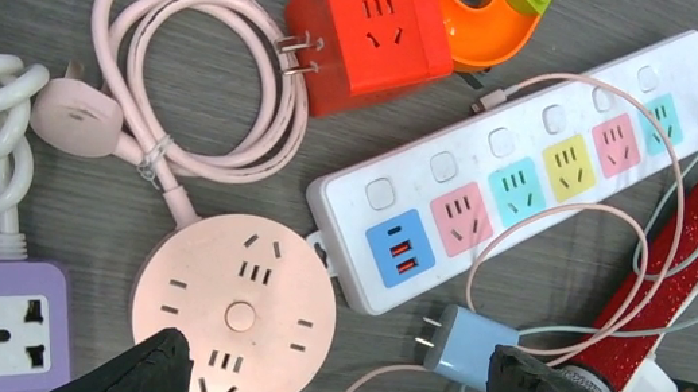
In which horizontal direction in the image must the long white power strip at pixel (x=563, y=146) be moved to line up with the gripper? left
Straight-line distance from the fingertips of the gripper to the red cube socket at pixel (x=365, y=14): greater than 100 mm? (Y/N) Y.
Which direction on screen, down or up, brings the red cube socket at pixel (x=365, y=14) to the long white power strip at pixel (x=563, y=146)? down
